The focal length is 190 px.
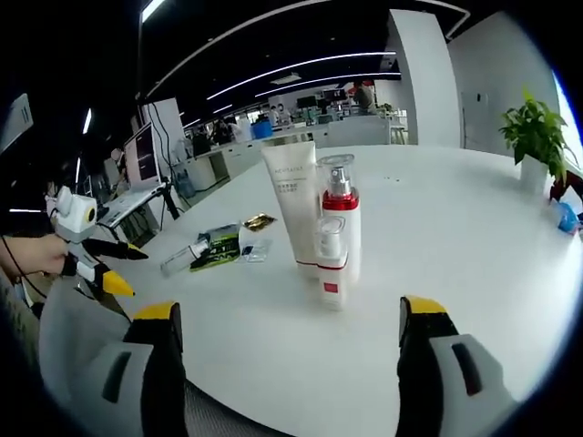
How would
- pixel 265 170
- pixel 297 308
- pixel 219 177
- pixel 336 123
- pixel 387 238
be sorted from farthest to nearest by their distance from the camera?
pixel 219 177, pixel 336 123, pixel 265 170, pixel 387 238, pixel 297 308

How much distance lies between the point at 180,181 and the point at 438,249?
408.4 centimetres

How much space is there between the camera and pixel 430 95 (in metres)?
1.568

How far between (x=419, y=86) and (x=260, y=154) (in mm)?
2474

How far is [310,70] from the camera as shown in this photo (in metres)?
4.245

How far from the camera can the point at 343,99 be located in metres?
4.012

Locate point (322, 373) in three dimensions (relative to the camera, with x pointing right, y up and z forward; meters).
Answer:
(0.032, -0.159, 0.145)

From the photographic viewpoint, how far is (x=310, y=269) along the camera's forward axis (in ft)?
0.846

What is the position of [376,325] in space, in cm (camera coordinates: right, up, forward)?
(9.9, -12.4, 17.8)

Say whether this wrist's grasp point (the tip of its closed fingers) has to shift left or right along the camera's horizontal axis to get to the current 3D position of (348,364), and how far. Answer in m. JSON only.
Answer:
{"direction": "right", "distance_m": 0.048}

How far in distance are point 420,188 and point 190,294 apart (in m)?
0.581

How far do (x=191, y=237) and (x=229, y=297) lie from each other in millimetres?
271

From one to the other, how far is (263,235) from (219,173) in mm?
3737

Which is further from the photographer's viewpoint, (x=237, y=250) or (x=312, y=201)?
(x=237, y=250)

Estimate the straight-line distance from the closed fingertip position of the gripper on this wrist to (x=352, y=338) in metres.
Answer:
0.108

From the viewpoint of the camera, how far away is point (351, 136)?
3.683 ft

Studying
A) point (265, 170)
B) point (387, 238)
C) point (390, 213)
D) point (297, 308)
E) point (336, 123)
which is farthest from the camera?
point (336, 123)

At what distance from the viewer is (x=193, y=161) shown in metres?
3.264

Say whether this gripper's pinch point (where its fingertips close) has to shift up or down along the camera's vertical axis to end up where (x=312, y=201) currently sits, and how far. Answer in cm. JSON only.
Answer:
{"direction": "up", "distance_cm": 7.3}

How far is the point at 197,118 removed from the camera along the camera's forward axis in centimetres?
467.4

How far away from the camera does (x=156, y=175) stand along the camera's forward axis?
1.783 feet

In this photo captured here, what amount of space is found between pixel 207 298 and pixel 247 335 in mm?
105

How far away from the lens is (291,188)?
0.207m

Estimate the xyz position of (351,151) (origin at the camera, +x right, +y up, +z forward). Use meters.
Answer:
(0.310, 0.336, 0.901)

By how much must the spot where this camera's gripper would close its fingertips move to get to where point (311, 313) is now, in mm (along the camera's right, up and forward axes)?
(15, -65, 90)

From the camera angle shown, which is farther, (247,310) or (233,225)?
(233,225)

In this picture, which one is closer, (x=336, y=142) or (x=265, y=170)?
(x=265, y=170)
